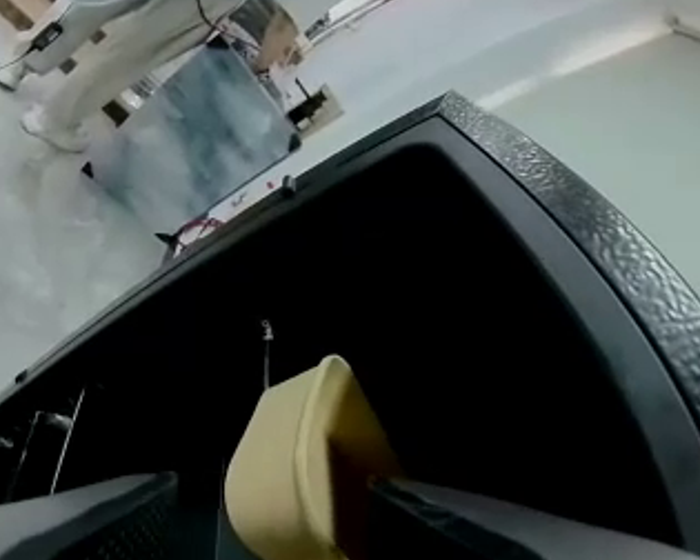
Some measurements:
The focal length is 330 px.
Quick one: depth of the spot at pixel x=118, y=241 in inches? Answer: 46.3
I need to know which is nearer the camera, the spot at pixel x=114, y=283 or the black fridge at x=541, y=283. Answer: black fridge at x=541, y=283
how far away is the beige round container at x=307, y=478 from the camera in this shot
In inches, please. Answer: 4.5
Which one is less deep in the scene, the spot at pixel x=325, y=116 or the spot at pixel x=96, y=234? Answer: spot at pixel x=96, y=234
